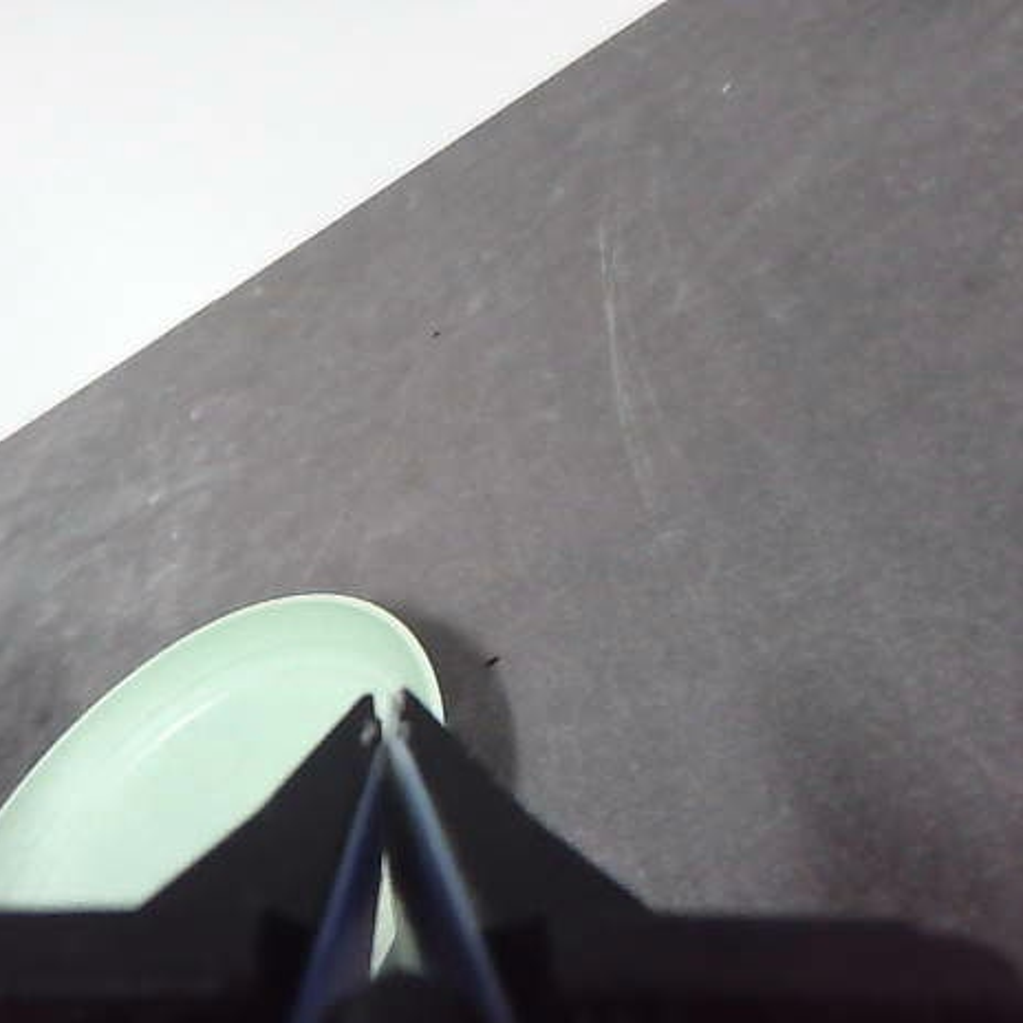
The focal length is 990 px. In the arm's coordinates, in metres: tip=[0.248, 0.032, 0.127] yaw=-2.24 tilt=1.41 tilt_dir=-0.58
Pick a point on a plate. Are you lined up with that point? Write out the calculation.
Plate: at (197, 772)
Spot straight below the gripper: below the image
Error right in the image: about -0.139 m
Error up in the image: about 0.150 m
Image right, in the arm's axes = (cos(yaw), sin(yaw)) = (cos(-2.24), sin(-2.24)) = (-0.620, -0.784)
Image up, in the arm's axes = (-sin(yaw), cos(yaw)) = (0.784, -0.620)
Move = error right * image right + error up * image up = -0.139 * (-0.620, -0.784) + 0.150 * (0.784, -0.620) = (0.204, 0.016) m
Goal = tip + move = (0.248, 0.032) + (0.204, 0.016) = (0.452, 0.048) m
Length of the move = sqrt(0.204^2 + 0.016^2) = 0.205 m
Lined up (within 0.02 m)? 0.205 >= 0.02, so no
